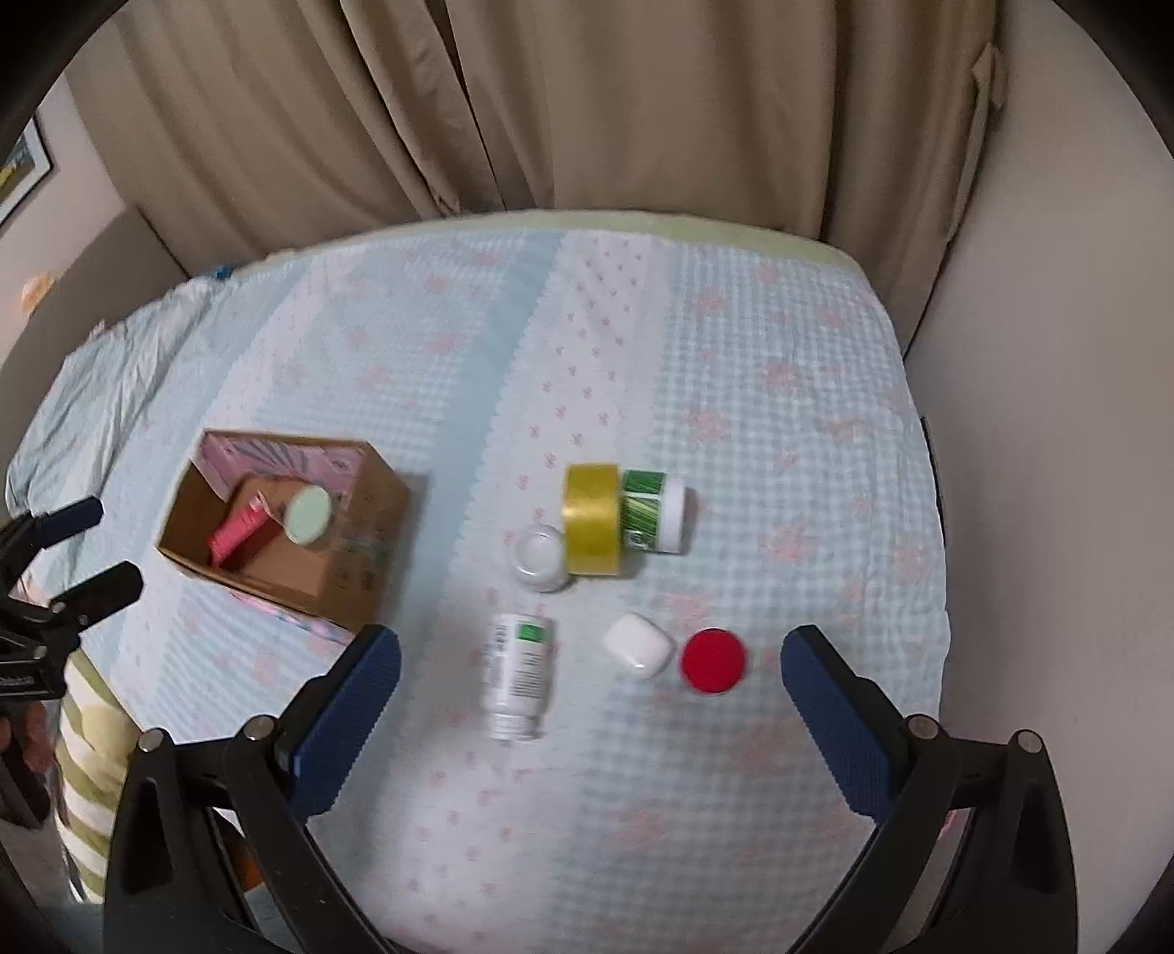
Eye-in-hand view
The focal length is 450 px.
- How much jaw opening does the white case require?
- 2.3 in.
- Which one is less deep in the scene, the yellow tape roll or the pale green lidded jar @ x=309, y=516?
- The yellow tape roll.
